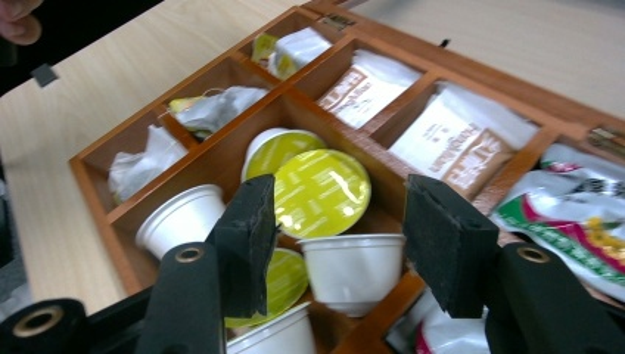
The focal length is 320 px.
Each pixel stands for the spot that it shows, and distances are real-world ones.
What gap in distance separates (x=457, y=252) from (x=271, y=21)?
222mm

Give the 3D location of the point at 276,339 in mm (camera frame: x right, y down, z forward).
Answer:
(-13, 61, 119)

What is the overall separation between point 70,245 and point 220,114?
0.149 m

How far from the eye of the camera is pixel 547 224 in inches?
4.88

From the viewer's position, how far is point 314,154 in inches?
6.88

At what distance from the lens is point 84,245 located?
22.4 cm

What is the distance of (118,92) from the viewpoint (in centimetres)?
31.7

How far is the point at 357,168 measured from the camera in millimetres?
164

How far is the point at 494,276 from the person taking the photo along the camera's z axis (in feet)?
0.219

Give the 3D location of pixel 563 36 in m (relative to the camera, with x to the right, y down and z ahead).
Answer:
(0.190, -0.106, 0.239)

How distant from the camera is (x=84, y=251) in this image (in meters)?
0.221

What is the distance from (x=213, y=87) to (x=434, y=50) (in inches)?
5.84

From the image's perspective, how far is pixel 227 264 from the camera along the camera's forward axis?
7.3 cm

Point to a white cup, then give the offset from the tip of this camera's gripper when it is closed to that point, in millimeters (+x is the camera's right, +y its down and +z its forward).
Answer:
[351,270], offset (7, 32, 18)

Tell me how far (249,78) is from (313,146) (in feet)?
0.235

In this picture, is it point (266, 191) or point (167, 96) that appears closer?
point (266, 191)

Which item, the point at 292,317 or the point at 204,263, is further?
the point at 292,317

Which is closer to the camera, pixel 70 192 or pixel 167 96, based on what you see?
pixel 167 96
